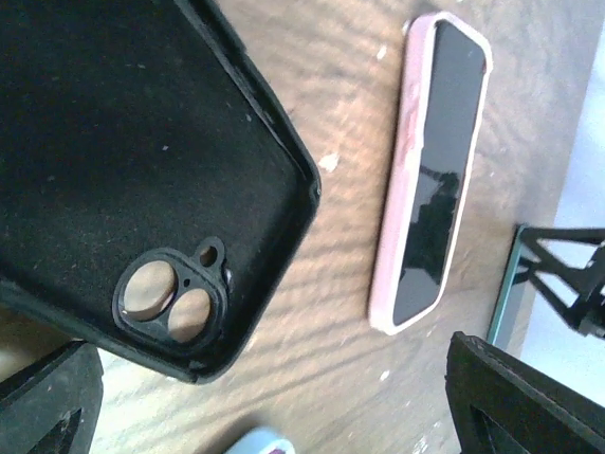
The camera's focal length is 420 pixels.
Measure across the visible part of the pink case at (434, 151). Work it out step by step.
Real size ≈ 15.2 cm
Endpoints: (410, 324), (454, 17)
Size in the image = √((454 − 410)² + (324 − 17)²) = 310 px
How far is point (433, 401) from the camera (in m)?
0.325
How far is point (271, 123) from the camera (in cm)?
12.7
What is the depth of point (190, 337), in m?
0.124
